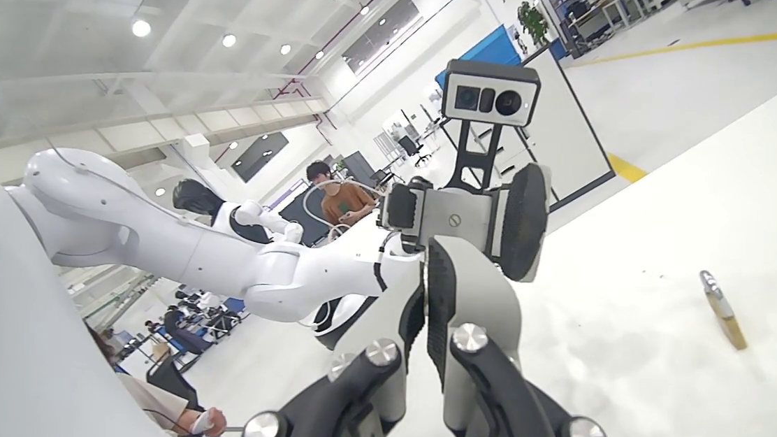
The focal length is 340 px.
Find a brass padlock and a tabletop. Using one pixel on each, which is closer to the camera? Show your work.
Brass padlock: pixel (724, 317), depth ≈ 24.8 cm
Tabletop: pixel (762, 187), depth ≈ 34.3 cm
Compare the depths: 24.8 < 34.3
Closer: brass padlock
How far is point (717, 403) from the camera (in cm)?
23.1
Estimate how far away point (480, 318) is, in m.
0.091
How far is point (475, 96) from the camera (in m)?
0.237
